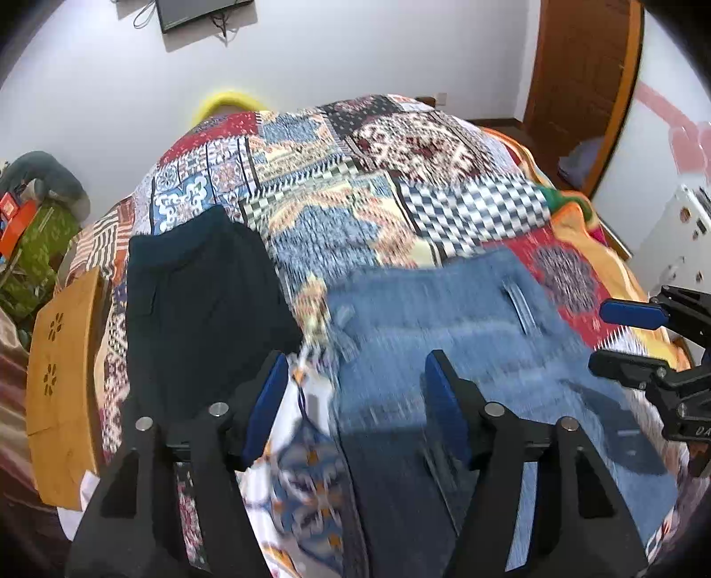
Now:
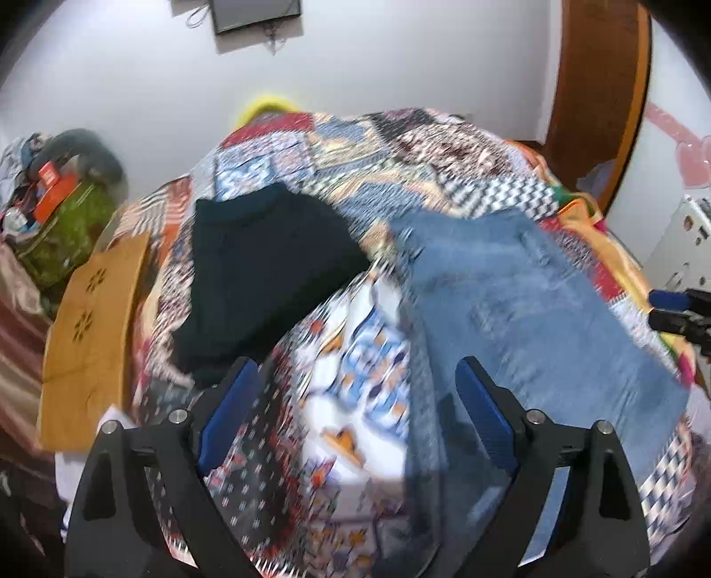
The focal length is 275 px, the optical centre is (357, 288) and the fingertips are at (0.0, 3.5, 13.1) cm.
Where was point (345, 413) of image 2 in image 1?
[281, 536]
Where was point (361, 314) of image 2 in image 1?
[287, 431]
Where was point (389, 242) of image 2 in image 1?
[324, 320]
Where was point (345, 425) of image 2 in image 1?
[282, 548]
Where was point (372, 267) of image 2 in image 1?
[301, 359]
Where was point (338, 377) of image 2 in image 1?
[271, 497]
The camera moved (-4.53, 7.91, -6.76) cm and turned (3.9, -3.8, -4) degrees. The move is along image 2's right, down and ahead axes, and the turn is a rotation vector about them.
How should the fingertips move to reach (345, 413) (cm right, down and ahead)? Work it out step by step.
Match in image 1: (281, 536)
Lens distortion: too large to triangulate
Depth by eye ≈ 18.0 cm
Right of the camera ≈ -0.8 cm
Down from the camera ≈ 8.9 cm
From the fingertips = (right, down, depth) − fingertips = (-0.8, 8.9, 18.0) − (0.0, 3.5, 13.1) = (-0.8, 5.4, 4.9) cm
Between the fingers? no
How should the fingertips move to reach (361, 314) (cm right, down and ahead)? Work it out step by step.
Match in image 1: (287, 431)
Lens distortion: too large to triangulate
Depth by eye ≈ 22.8 cm
Right of the camera = (x − centre x) × depth / focal length = (361 − 357) × 22.8 / 275 = 0.3 cm
Down from the camera = (y − centre y) × depth / focal length = (314 − 288) × 22.8 / 275 = 2.2 cm
From the fingertips = (right, down, depth) − fingertips = (0.3, 2.2, 22.8) − (0.0, 3.5, 13.1) = (0.3, -1.3, 9.7) cm
Between the fingers? no
